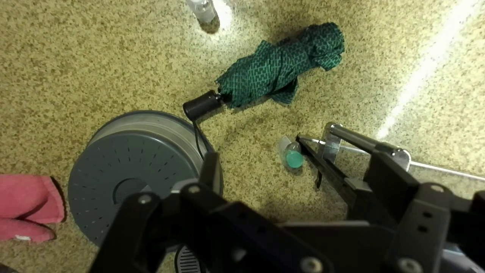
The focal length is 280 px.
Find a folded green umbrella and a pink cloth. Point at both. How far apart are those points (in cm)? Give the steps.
Folded green umbrella: pixel (280, 68), depth ≈ 42.3 cm
Pink cloth: pixel (26, 206), depth ≈ 50.0 cm
Gap across the image ≈ 50.2 cm
Depth gap = 50.0 − 42.3 = 7.7 cm
Total distance = √(gap across the image² + depth gap²) = √(50.2² + 7.7²) = 50.8 cm
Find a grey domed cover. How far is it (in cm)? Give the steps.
Position in the image: (140, 167)
Edge pixels: (69, 206), (190, 124)
Size in the image = √((190 − 69)² + (206 − 124)²) = 146 px
True size ≈ 23.1 cm
Depth = focal length × true size / size in the image = 280 × 23.1 / 146 = 44.3 cm
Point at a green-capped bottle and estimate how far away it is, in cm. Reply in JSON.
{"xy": [293, 158], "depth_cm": 38.6}
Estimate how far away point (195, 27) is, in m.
0.473
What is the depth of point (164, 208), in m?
0.111
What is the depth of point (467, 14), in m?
0.460
